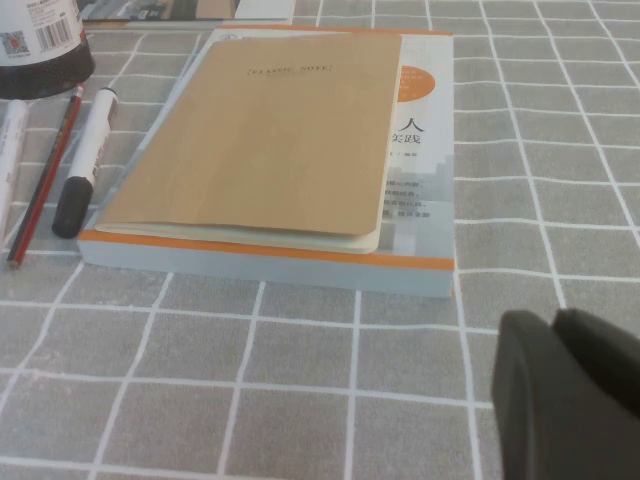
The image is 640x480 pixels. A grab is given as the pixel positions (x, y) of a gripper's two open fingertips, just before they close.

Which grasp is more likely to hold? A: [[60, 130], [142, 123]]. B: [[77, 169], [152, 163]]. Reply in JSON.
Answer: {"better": "A", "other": "blocked"}

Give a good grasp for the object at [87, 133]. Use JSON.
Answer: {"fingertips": [[63, 160], [121, 157]]}

